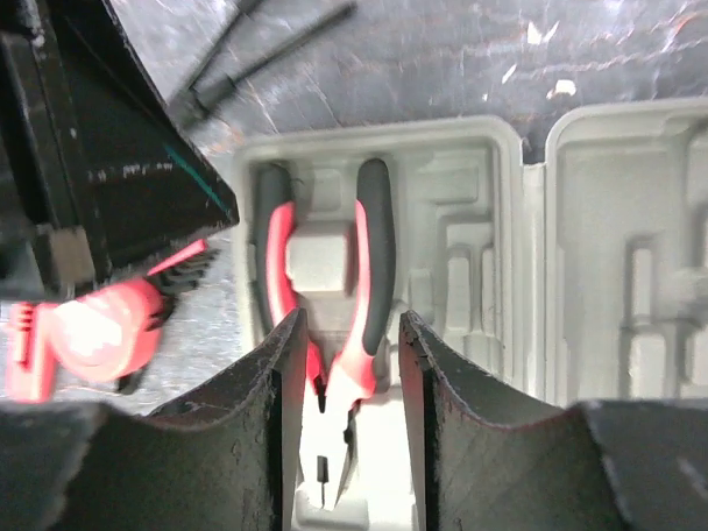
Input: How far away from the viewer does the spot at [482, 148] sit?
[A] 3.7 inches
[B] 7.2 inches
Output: [B]
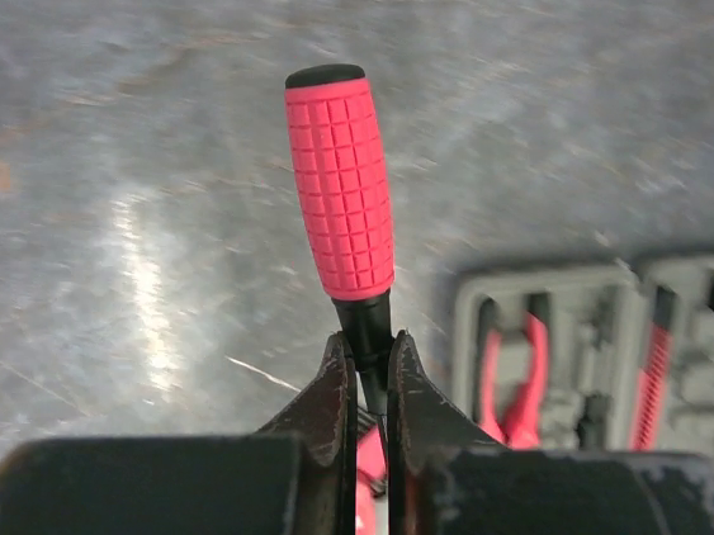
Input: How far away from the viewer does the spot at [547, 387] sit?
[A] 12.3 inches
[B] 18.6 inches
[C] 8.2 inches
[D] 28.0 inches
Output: [A]
